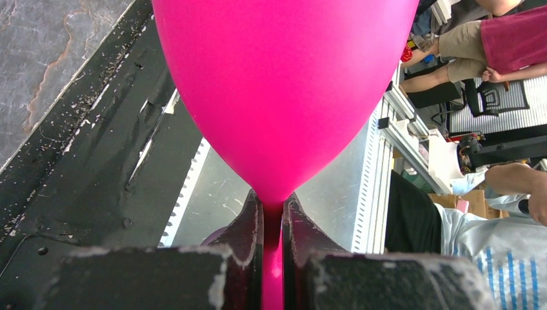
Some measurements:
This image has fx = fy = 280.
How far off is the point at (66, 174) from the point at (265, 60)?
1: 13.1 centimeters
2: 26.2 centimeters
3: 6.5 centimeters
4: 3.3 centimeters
2
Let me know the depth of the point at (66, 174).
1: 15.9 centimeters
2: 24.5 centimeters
2
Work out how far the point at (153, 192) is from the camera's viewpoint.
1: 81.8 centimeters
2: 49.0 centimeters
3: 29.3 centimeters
3
